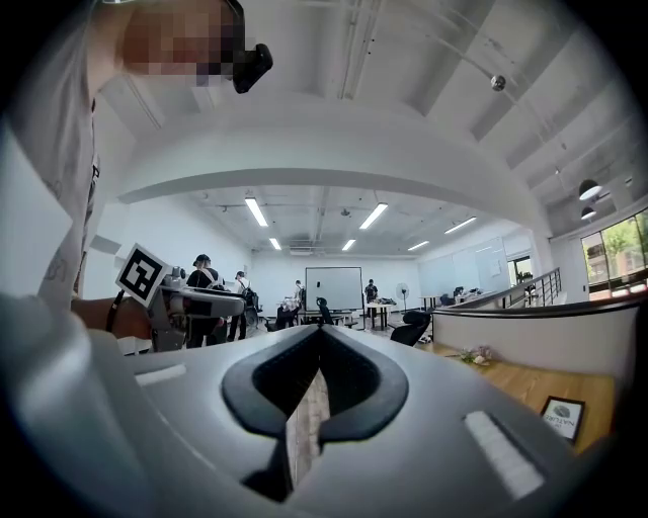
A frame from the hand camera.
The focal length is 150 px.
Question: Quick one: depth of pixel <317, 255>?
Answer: Approximately 556.9 cm.

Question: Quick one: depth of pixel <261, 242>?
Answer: Approximately 534.7 cm.

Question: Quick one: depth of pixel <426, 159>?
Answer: Approximately 136.2 cm.

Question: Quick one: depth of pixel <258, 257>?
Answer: Approximately 535.7 cm.

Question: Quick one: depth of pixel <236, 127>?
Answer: Approximately 116.4 cm.

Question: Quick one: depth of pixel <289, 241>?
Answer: Approximately 549.7 cm.

